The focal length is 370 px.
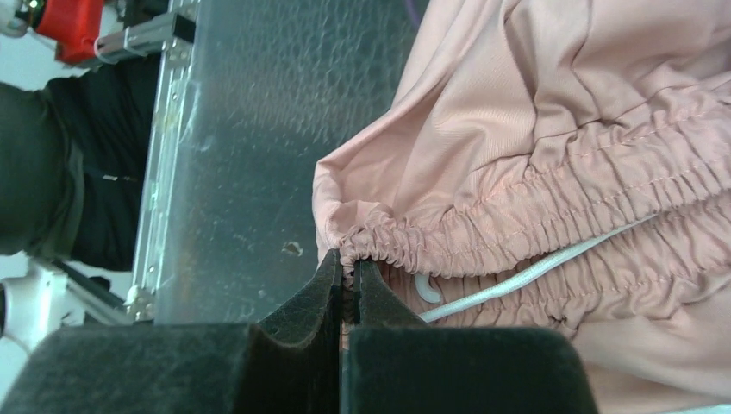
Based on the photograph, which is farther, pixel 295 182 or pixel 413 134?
pixel 295 182

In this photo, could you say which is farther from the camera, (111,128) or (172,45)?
(111,128)

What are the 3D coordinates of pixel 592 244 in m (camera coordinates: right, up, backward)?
(0.078, -0.012, -0.129)

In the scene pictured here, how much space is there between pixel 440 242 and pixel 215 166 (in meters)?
0.384

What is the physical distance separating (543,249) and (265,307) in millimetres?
315

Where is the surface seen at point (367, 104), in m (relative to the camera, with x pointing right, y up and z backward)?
(0.000, 0.090, -0.324)

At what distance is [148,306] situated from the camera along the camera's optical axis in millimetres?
519

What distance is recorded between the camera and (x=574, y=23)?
0.409ft

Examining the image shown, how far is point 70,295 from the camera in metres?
0.637

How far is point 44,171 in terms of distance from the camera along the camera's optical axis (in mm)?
725

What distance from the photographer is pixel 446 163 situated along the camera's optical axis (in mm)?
159

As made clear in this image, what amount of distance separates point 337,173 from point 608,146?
10.9cm

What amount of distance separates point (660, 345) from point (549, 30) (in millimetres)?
114

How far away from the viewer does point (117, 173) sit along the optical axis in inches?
29.29

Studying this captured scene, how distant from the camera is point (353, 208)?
0.525 feet

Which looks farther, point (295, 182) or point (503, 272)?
point (295, 182)

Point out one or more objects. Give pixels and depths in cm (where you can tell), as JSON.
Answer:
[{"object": "shorts", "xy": [561, 103], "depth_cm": 13.7}, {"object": "white cord drawstring", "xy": [517, 279]}]

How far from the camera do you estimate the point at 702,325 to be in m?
0.121
